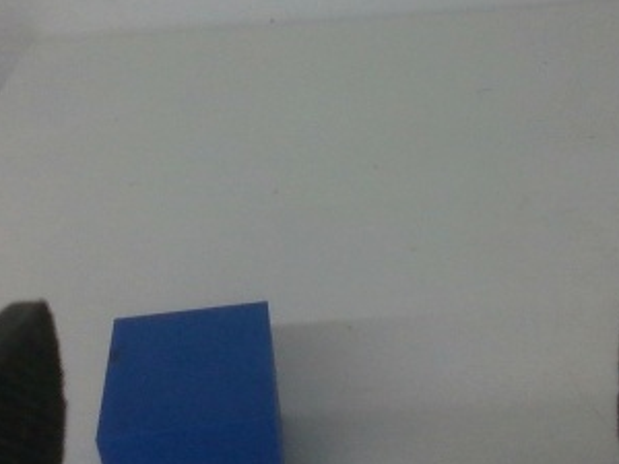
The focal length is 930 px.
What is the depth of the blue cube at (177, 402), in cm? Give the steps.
Actual span ≈ 5.2 cm
Endpoints: (101, 408), (278, 395)
Apparent span = sqrt((278 - 101)^2 + (408 - 395)^2) = 177 px
Distance = focal length * actual span / apparent span = 930 * 5.2 / 177 = 27.3 cm
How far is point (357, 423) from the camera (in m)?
0.331
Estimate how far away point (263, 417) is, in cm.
27.1
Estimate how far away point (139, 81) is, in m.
0.601
